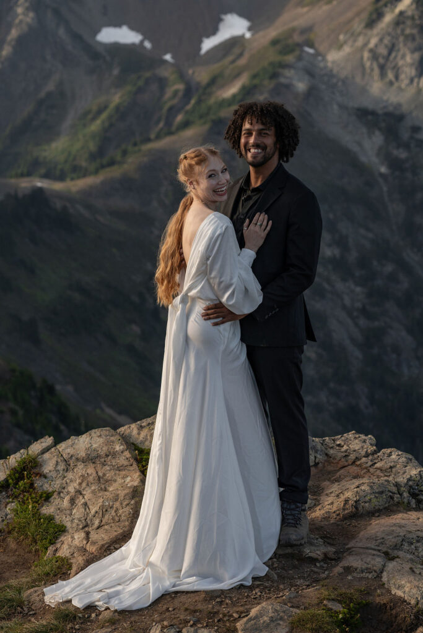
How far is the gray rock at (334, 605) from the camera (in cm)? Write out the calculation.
Endpoints: (324, 601), (342, 609)
Real span ≈ 11.8 cm
Span in the image = sqrt((342 - 324)^2 + (609 - 601)^2) = 20 px
Focal length ≈ 650 px
Depth = focal length * real span / span in the image = 650 * 11.8 / 20 = 383.5 cm
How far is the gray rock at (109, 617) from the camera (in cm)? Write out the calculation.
Endpoints: (98, 617), (117, 617)
Real span ≈ 11.5 cm
Span in the image = 117 - 98 = 19 px
Depth = focal length * real span / span in the image = 650 * 11.5 / 19 = 393.4 cm
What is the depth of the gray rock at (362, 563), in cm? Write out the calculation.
Endpoints: (332, 573), (386, 558)
Real span ≈ 36.2 cm
Span in the image = sqrt((386 - 332)^2 + (573 - 558)^2) = 56 px
Depth = focal length * real span / span in the image = 650 * 36.2 / 56 = 420.2 cm
